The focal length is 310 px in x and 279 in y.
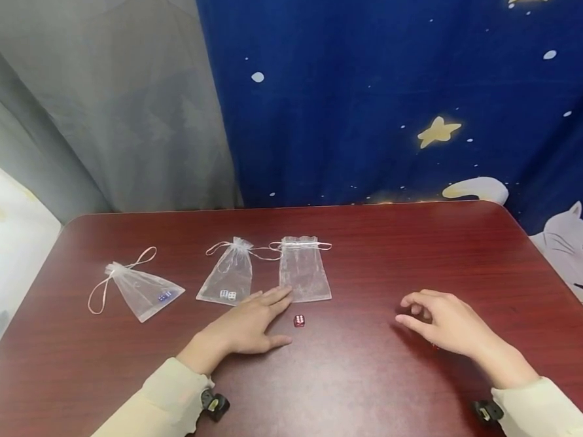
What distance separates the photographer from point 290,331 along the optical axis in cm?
51.4

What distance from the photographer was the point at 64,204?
639mm

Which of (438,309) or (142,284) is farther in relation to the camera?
(142,284)

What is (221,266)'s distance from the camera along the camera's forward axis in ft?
1.796

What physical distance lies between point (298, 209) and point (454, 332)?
1.329 feet

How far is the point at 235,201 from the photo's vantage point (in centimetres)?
69.5

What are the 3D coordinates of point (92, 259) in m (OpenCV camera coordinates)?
(-0.389, 0.089, 0.589)

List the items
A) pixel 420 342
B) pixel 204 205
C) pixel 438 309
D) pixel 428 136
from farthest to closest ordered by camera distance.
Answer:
pixel 204 205, pixel 428 136, pixel 420 342, pixel 438 309

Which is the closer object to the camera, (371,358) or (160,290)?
(371,358)

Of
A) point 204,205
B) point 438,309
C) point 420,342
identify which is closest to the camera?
point 438,309

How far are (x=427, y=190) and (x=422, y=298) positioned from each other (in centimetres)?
31.6

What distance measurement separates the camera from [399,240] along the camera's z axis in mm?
665

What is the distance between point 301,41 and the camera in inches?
16.66

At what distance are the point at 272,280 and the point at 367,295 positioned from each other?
186mm

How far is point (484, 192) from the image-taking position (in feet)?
2.351

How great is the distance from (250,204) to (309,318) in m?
0.310

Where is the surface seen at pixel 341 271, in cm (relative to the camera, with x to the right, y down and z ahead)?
(9.7, 11.5, 60.8)

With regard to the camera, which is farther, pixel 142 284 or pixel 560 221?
pixel 560 221

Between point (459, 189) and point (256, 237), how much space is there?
0.468m

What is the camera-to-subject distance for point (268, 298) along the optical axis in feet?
1.687

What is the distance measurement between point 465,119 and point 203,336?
1.930 ft

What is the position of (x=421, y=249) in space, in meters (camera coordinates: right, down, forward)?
(0.267, 0.071, 0.649)

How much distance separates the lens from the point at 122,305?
0.523 metres
